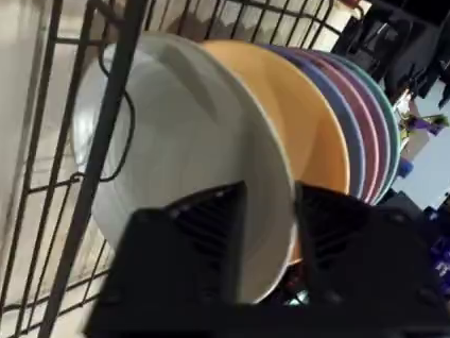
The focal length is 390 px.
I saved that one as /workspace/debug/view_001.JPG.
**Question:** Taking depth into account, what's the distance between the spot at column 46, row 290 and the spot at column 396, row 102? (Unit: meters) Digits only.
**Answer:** 1.327

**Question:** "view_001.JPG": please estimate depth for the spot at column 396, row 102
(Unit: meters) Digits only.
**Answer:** 1.386

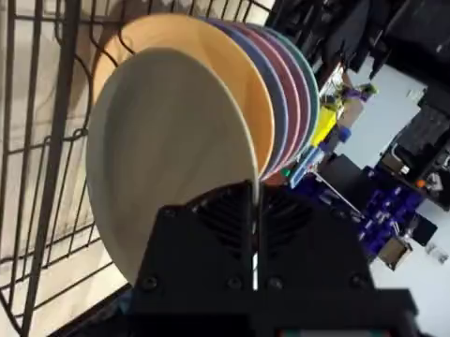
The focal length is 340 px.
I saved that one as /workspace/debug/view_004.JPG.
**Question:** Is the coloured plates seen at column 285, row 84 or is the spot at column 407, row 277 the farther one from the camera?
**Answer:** spot at column 407, row 277

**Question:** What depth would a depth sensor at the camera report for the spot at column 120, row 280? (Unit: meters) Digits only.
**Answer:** 0.681

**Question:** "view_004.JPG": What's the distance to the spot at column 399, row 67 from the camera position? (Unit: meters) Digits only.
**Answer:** 3.334

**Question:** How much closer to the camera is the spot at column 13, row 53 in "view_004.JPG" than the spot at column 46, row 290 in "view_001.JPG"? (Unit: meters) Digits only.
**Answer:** 0.141

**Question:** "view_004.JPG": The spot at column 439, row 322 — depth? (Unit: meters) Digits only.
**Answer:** 3.787

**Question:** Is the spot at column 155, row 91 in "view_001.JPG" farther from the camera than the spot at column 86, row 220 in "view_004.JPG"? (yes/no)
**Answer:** no

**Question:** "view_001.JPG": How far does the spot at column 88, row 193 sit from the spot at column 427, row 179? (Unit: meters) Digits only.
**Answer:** 3.784

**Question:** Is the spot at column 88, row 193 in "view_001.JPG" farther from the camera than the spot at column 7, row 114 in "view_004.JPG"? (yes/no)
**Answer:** no

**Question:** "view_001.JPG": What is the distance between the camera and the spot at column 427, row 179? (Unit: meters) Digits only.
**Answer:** 3.432

